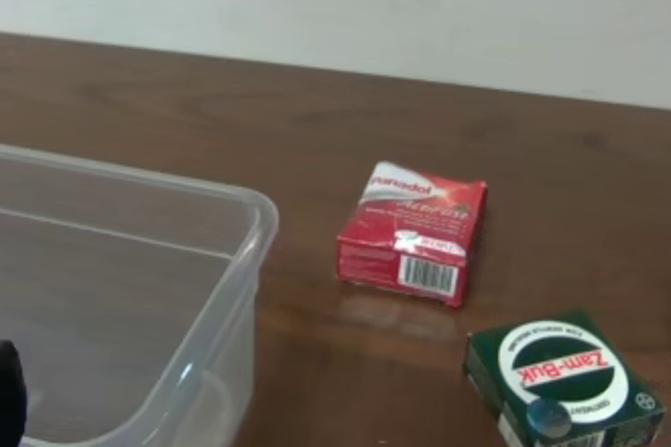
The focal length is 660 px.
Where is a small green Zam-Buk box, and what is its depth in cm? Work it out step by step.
Position in the image: (580, 413)
Opposite edges: (491, 409), (628, 368)
Size in pixels = sqrt((628 - 491)^2 + (409 - 368)^2) = 143 px
Actual size: about 6.3 cm
Distance = focal length * actual size / size in pixels = 660 * 6.3 / 143 = 29.1 cm
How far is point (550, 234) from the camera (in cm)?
41.7
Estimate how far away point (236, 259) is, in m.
0.238
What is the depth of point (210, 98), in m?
0.566
